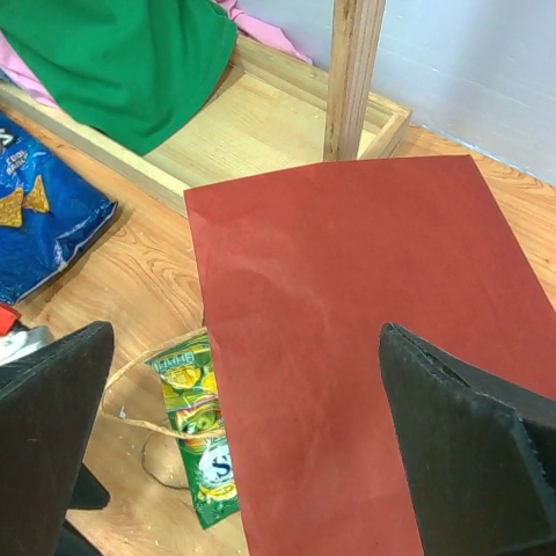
<question>The wooden post located at (357, 17) is the destination. Which way should the green packet located at (182, 367) be pushed: left or right?</question>
<answer>Right.</answer>
<question>Ignoring left and right, is the green packet located at (182, 367) up or down from the wooden post located at (357, 17) in the picture?</question>
<answer>Down.</answer>
